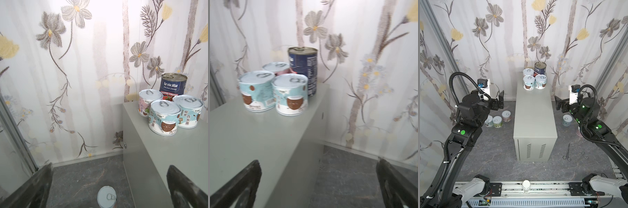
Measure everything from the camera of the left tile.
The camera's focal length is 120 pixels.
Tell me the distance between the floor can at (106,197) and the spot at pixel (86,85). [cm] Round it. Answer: That's roughly 43cm.
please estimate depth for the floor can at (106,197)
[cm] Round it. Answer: That's 45cm.
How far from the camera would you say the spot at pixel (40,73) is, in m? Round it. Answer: It's roughly 0.48m from the lens.
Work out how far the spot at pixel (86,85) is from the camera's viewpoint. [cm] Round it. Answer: That's 54cm.
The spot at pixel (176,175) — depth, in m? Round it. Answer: Its depth is about 0.08m.
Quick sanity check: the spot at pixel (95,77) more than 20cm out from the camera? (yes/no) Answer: Yes.
